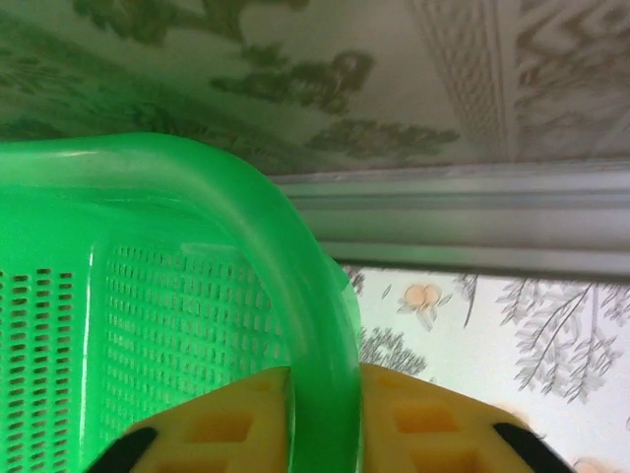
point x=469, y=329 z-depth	0.17 m
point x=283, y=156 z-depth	0.19 m
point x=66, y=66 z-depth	0.10 m
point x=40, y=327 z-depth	0.22 m
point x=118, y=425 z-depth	0.22 m
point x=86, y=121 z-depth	0.15 m
